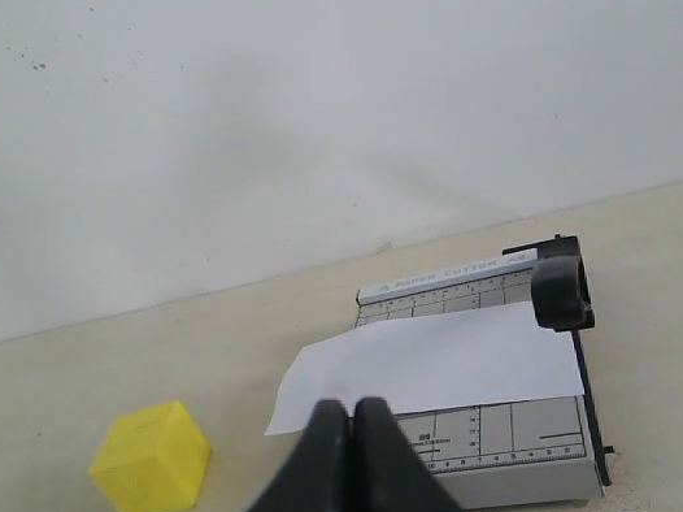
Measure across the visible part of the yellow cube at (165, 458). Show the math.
Physical size ≈ 9.2 cm
Endpoints: (95, 481), (210, 445)
Apparent size = √((210 - 95)² + (481 - 445)²) = 121 px
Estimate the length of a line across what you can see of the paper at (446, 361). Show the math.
Physical size ≈ 23.2 cm
Endpoints: (281, 383), (573, 345)
Apparent size = √((573 - 281)² + (383 - 345)²) = 294 px
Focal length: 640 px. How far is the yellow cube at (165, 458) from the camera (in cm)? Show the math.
Distance = focal length × physical size / apparent size = 640 × 9.2 / 121 = 48.7 cm
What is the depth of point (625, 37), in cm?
56.3
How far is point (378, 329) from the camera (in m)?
0.53
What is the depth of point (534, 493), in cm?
37.4
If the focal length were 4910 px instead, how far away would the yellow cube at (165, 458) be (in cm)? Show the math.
Distance = focal length × physical size / apparent size = 4910 × 9.2 / 121 = 373.3 cm
